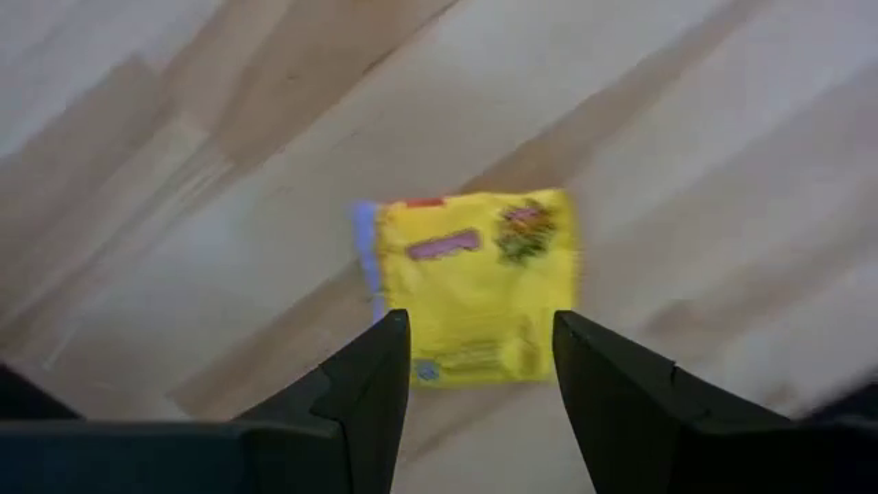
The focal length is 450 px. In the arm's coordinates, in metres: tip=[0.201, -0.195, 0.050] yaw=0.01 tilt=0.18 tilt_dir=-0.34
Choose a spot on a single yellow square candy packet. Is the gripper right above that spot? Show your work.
Single yellow square candy packet: pixel (476, 281)
Where the gripper would land: (449, 252)
Error right in the picture ~ 0.009 m
Error up in the picture ~ -0.011 m
Picture right, in the arm's axes = (cos(yaw), sin(yaw)) = (cos(0.01), sin(0.01)) = (1.000, 0.010)
Picture up, in the arm's axes = (-sin(yaw), cos(yaw)) = (-0.010, 1.000)
Move = error right * picture right + error up * picture up = 0.009 * (1.000, 0.010) + (-0.011) * (-0.010, 1.000) = (0.009, -0.011) m
Goal = tip + move = (0.201, -0.195) + (0.009, -0.011) = (0.210, -0.206) m
Distance to move = sqrt(0.009**2 + (-0.011)**2) = 0.014 m
Lined up (within 0.02 m)? 0.014 < 0.02, so yes
